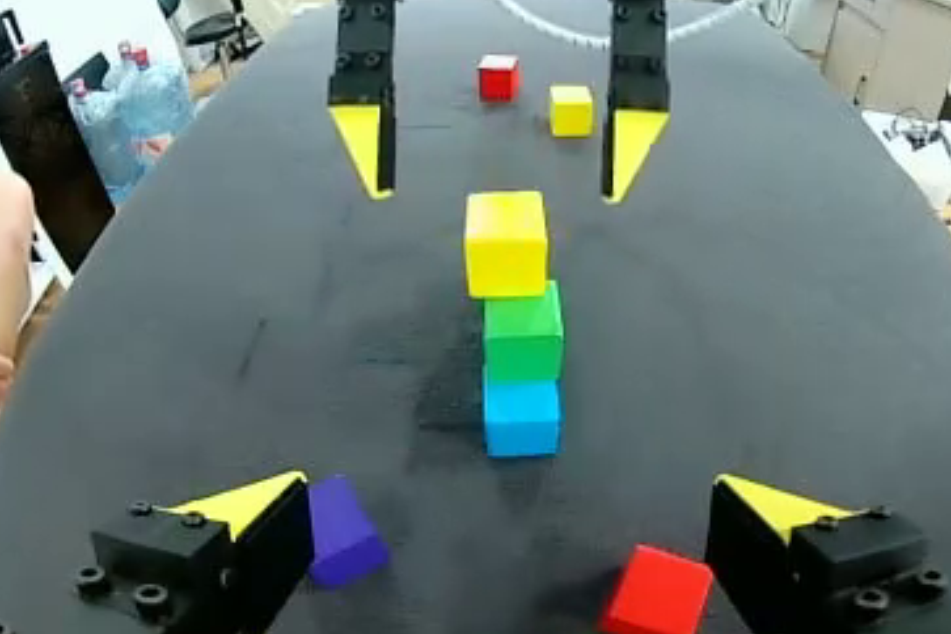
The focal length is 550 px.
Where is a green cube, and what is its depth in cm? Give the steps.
Position in the image: (520, 323)
Edge pixels: (523, 299), (523, 381)
Size in the image = 381 − 299 = 82 px
True size ≈ 3.3 cm
Distance from the camera = focal length × true size / size in the image = 550 × 3.3 / 82 = 22.1 cm
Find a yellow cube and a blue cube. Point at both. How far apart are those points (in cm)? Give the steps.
Yellow cube: at (501, 218), depth ≈ 21.2 cm
Blue cube: at (520, 412), depth ≈ 21.7 cm
Offset in the image plane ≈ 7.7 cm
Depth offset = 21.7 − 21.2 = 0.5 cm
Distance = √(offset in the image plane² + depth offset²) = √(7.7² + 0.5²) = 7.7 cm
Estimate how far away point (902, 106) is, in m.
1.633
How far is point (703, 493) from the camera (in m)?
0.219
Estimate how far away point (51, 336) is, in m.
0.281
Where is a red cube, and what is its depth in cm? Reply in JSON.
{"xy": [658, 598], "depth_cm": 16.3}
